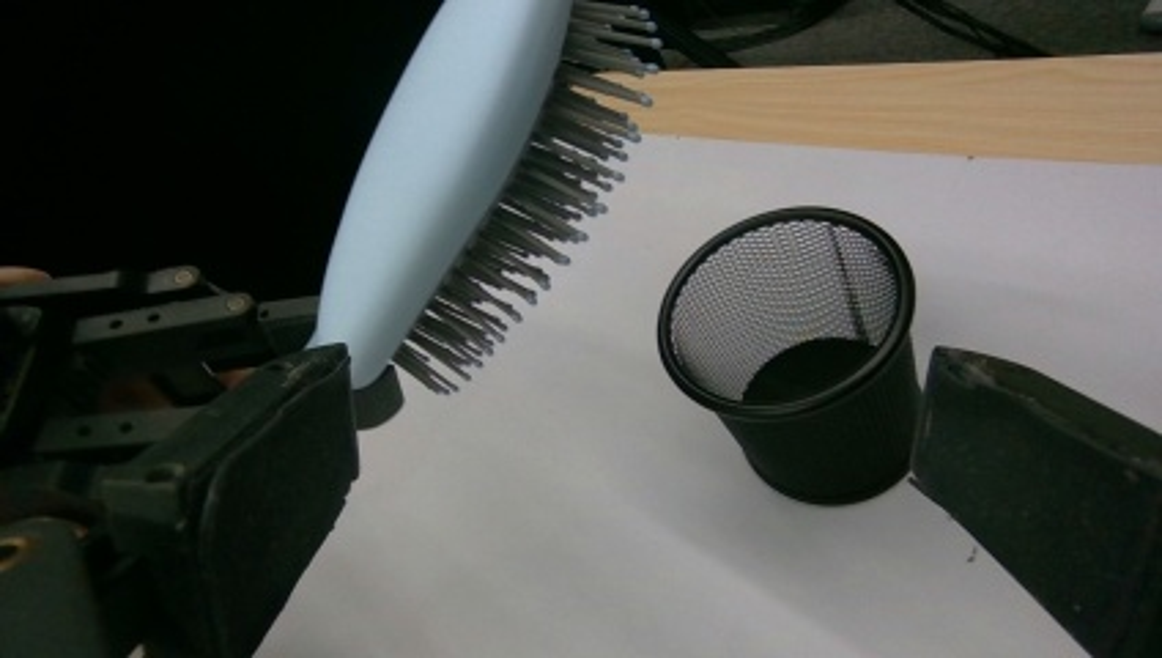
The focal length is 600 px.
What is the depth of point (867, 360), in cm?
18.3
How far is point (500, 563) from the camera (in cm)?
32.8
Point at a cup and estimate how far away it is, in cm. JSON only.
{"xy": [785, 319], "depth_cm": 28.3}
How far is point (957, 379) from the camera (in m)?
0.081
